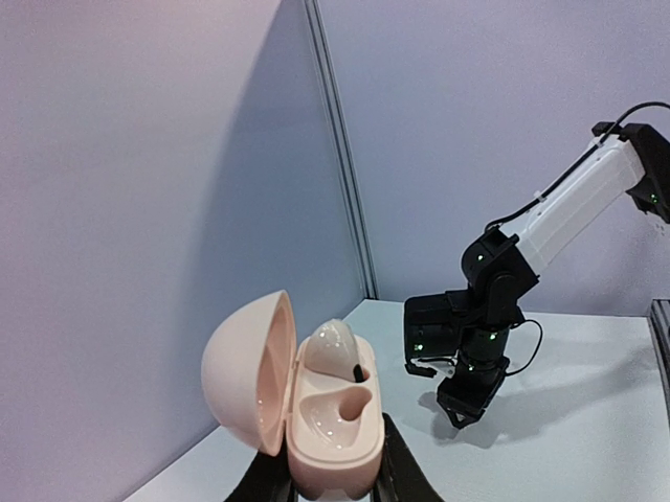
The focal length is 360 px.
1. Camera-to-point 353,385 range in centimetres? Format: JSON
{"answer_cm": 7.7}
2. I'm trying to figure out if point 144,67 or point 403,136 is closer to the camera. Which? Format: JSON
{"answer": "point 144,67"}
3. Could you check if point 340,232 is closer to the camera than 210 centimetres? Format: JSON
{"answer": true}
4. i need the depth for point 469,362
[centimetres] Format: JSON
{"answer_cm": 38.6}
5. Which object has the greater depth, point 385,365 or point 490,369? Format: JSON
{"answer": "point 385,365"}
